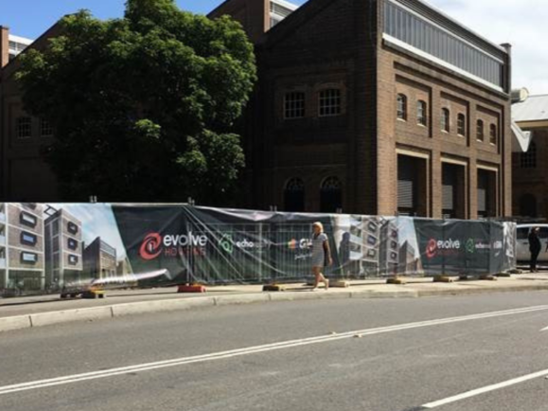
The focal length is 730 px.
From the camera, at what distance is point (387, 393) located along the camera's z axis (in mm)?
6929

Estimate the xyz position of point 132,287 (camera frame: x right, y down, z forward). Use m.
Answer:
(-2.96, 1.71, 15.41)

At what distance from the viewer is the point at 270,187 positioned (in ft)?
113

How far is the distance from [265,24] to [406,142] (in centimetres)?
878

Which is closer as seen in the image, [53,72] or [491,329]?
[491,329]

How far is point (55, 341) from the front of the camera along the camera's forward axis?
33.9ft

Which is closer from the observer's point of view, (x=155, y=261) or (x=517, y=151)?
(x=155, y=261)

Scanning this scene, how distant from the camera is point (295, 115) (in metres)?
34.1

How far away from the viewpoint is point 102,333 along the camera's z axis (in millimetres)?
11030

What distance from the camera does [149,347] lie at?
31.8ft

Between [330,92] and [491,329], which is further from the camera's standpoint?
[330,92]

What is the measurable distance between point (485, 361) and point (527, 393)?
1669 millimetres

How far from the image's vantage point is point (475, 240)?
23.9 metres

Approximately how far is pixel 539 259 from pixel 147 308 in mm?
21681

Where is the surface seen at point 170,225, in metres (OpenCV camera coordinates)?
(-2.23, 0.44, 15.93)

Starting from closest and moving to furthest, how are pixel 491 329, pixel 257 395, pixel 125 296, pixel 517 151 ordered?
pixel 257 395 → pixel 491 329 → pixel 125 296 → pixel 517 151

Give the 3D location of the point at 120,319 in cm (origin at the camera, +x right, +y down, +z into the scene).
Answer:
(-266, 198, 1282)

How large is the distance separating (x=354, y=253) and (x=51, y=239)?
901 cm

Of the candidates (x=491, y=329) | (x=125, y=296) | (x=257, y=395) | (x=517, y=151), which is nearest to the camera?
(x=257, y=395)

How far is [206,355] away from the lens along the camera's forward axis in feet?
29.5

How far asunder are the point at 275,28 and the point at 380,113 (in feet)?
21.8

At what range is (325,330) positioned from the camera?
1117 cm

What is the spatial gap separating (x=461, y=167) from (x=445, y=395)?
34228mm
